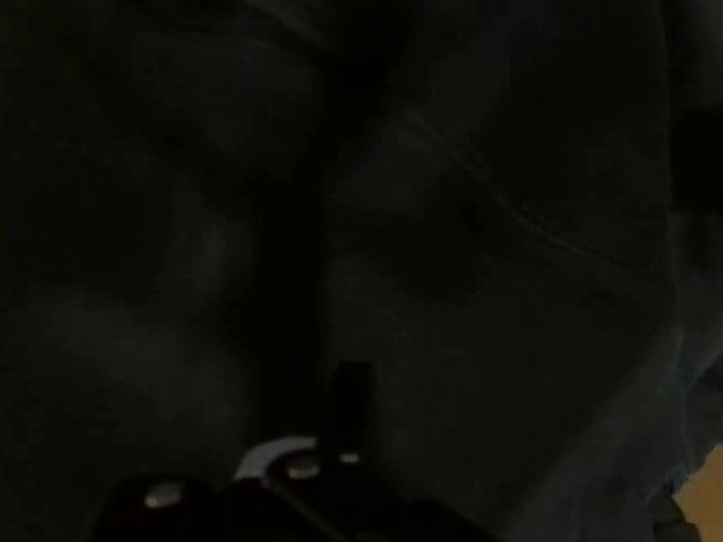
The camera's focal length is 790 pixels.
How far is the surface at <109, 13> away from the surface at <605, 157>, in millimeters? ~146 mm
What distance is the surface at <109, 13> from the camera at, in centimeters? ~23.8 cm
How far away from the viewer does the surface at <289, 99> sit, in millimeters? ~211 mm
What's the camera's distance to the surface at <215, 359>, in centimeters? ~19.4 cm
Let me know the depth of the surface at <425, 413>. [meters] ~0.181 m
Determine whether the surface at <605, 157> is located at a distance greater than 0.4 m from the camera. no
